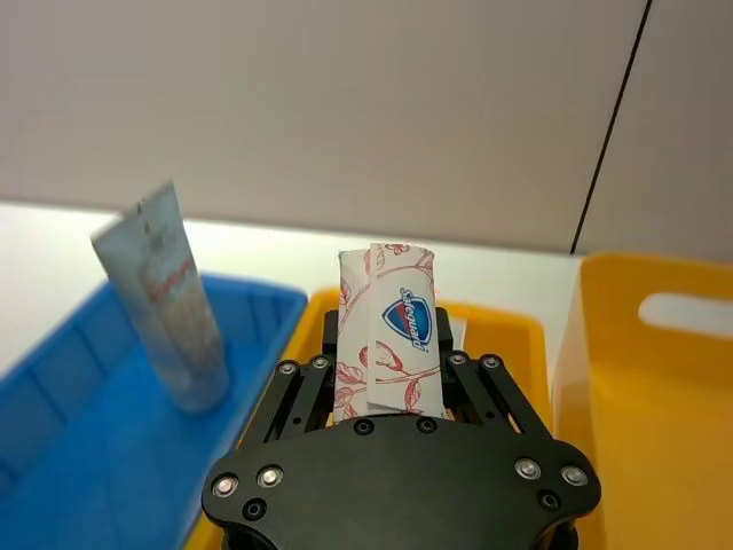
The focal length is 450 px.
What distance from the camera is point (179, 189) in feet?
1.853

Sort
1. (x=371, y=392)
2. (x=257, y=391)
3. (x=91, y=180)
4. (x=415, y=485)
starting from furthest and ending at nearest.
(x=91, y=180) > (x=257, y=391) > (x=371, y=392) > (x=415, y=485)

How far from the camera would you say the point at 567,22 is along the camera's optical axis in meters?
0.380

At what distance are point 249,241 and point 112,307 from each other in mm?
195

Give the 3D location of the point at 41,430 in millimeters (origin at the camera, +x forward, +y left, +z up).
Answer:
(327, 240, -115)

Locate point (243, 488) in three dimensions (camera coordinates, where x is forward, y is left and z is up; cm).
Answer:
(10.4, 2.9, -5.0)

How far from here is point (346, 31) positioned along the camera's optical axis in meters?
0.416

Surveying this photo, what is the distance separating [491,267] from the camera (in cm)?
51.1

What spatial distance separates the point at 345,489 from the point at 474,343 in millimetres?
263

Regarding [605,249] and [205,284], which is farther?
[605,249]

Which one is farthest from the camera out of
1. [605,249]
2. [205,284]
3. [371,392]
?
[605,249]

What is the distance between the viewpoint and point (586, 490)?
10.1cm

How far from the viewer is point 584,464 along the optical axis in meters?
0.108

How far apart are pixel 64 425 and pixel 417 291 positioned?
33.8 cm

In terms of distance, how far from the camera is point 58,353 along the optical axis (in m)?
0.337

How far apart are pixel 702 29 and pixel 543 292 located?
262 mm

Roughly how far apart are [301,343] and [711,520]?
29.9 cm

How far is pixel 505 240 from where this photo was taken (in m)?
0.524

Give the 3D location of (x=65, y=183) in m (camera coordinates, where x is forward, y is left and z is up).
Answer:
(0.590, 0.401, 0.119)

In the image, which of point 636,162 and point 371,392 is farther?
point 636,162

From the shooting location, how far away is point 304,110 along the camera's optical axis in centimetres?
47.1

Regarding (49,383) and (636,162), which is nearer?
(49,383)

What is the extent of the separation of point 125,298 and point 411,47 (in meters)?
0.328
